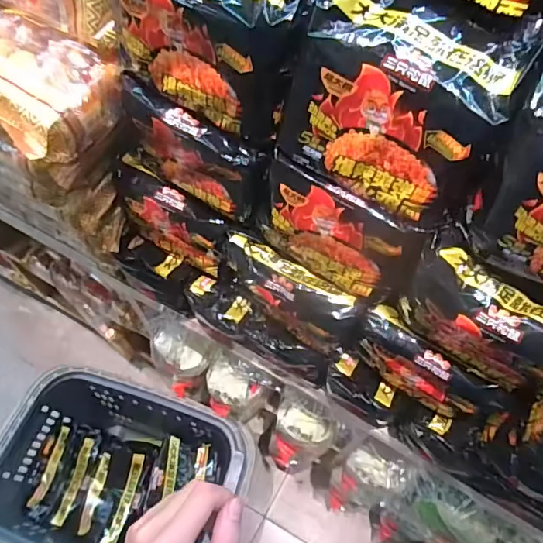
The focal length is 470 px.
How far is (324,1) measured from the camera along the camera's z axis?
0.41 metres

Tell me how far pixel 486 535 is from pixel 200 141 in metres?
0.89

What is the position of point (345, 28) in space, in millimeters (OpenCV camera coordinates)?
(66, -215, 410)

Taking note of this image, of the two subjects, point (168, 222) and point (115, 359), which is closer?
point (168, 222)

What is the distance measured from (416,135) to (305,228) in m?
0.17

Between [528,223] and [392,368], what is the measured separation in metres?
0.29

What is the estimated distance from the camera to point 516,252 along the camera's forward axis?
0.42 meters

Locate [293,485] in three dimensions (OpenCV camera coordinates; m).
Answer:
(0.066, 0.617, 1.391)

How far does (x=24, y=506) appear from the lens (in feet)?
3.70

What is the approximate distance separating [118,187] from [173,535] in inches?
20.06

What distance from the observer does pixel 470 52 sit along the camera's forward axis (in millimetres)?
397

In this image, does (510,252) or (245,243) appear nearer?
(510,252)

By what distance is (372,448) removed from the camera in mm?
861

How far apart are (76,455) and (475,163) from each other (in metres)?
1.11

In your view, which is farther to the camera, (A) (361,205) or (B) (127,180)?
(B) (127,180)

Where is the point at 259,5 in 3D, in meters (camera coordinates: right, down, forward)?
(-0.010, -0.238, 0.421)

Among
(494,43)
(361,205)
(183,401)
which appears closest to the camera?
(494,43)

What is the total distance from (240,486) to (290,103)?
83.8 centimetres

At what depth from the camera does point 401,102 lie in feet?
1.35

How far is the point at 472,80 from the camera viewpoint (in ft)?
1.30

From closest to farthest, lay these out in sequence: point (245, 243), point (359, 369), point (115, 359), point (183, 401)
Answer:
point (245, 243)
point (359, 369)
point (183, 401)
point (115, 359)

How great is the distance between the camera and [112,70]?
22.34 inches

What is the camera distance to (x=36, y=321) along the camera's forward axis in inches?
61.29
